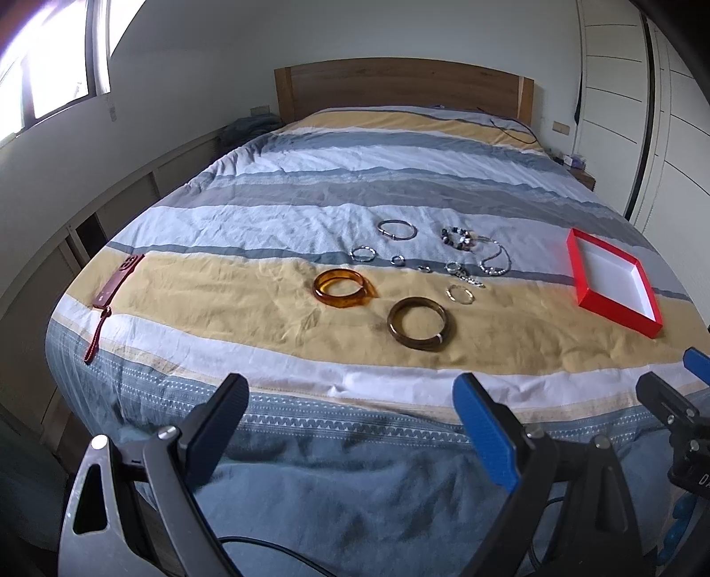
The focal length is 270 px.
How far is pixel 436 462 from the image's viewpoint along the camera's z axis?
0.194 m

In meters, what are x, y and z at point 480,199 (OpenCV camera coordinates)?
(0.306, -0.235, 0.565)

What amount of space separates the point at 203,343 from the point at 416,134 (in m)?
1.302

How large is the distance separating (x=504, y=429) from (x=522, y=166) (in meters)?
1.145

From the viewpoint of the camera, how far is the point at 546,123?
1.340 m

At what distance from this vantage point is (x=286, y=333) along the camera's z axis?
0.322m

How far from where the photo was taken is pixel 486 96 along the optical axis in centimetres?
130.9

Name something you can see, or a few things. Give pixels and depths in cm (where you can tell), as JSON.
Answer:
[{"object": "thin gold ring bracelet", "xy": [460, 294]}, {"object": "amber bangle", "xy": [343, 289]}, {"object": "bead necklace", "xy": [496, 262]}, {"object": "wooden headboard", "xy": [400, 87], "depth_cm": 140.1}, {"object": "beaded bracelet", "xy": [457, 239]}, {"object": "empty red box", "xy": [615, 282]}]

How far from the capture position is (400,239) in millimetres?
451

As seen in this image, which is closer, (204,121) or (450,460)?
(450,460)

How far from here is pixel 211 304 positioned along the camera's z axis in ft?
1.181

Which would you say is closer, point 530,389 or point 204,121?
point 530,389

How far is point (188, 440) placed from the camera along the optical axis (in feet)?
0.203

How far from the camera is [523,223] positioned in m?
0.482

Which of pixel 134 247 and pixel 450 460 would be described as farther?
pixel 134 247

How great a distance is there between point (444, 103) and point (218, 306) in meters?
1.891

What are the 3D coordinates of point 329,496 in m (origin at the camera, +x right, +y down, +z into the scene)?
(-0.017, 0.154, 0.171)

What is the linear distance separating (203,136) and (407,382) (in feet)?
6.634
